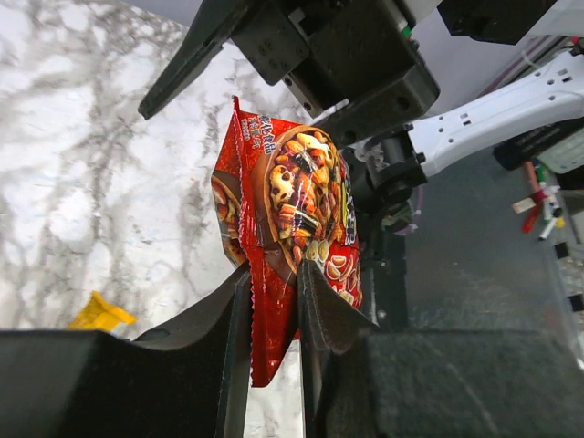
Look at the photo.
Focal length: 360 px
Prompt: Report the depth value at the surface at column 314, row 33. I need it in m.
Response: 0.185 meters

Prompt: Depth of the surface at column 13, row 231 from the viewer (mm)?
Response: 379 millimeters

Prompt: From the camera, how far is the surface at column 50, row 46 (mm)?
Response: 488 millimeters

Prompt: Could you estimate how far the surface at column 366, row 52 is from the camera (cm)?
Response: 17.3 centimeters

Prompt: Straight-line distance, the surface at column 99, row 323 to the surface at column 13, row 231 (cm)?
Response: 14.6 centimeters

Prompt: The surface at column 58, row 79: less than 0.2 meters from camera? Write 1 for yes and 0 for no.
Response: 0

